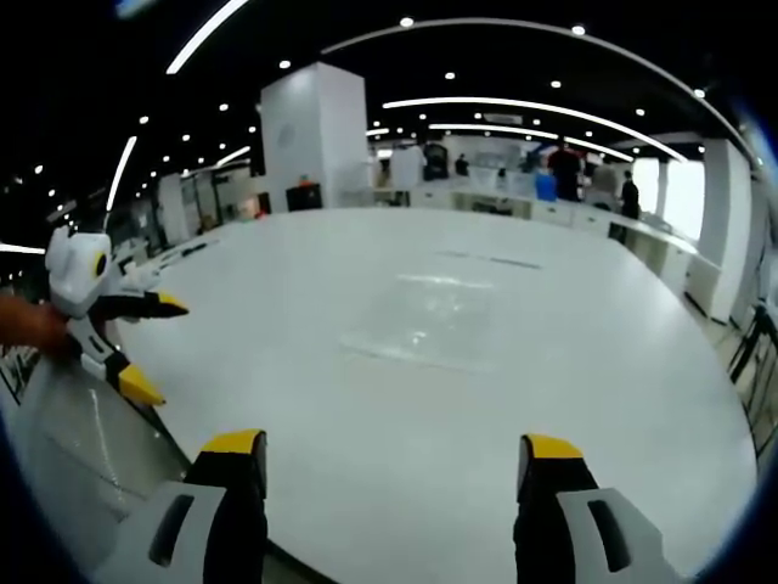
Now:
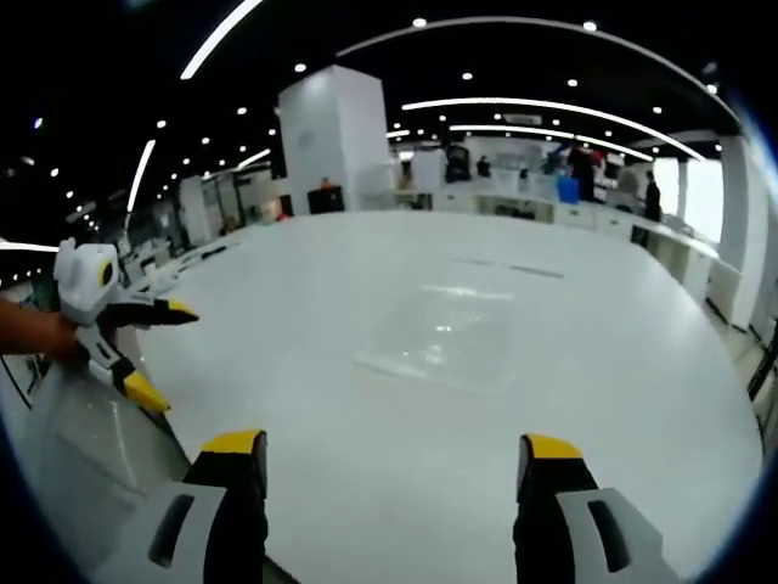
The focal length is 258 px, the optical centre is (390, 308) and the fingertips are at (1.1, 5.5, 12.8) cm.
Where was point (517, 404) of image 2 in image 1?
[501, 386]
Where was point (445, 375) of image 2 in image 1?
[430, 358]
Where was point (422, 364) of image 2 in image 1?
[406, 349]
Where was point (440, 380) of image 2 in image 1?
[425, 363]
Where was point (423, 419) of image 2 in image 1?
[411, 400]
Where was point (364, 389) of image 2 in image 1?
[351, 374]
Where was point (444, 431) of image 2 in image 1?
[432, 411]
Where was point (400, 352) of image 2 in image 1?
[383, 338]
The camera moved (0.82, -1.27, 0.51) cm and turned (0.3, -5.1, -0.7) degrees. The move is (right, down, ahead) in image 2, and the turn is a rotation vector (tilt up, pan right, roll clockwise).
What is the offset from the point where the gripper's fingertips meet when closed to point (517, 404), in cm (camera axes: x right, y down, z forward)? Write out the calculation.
Same point in image 1: (501, 386)
Lens distortion: too large to triangulate
Depth by eye ~ 21.2 cm
Right of the camera ~ 12.1 cm
Down from the camera ~ 9.2 cm
From the fingertips = (right, down, depth) - fingertips = (12.1, 9.2, 21.2) - (1.1, 5.5, 12.8) = (11.0, 3.7, 8.4) cm
Would closing now pinch that exact spot? no
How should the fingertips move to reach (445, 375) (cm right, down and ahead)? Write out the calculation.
Same point in image 1: (430, 358)
Lens distortion: small
Without the rotation = (430, 358) rotated by (-0.3, 5.1, 0.7) degrees = (453, 361)
Shift in y = 361 - 375 = -14 px
Pixels from centre = 361 - 308 = 53 px
Depth = (focal length * move down - pixels from centre * move ahead) / shift = (258 * (-1.27) - 53 * 0.51) / (-14) = (-327.66 - 27.03) / (-14) = -354.69 / (-14) = 25.3 cm
Right of the camera ~ 5.6 cm
Down from the camera ~ 6.9 cm
From the fingertips = (right, down, depth) - fingertips = (5.6, 6.9, 25.3) - (1.1, 5.5, 12.8) = (4.5, 1.4, 12.5) cm
Would closing now pinch that exact spot? no
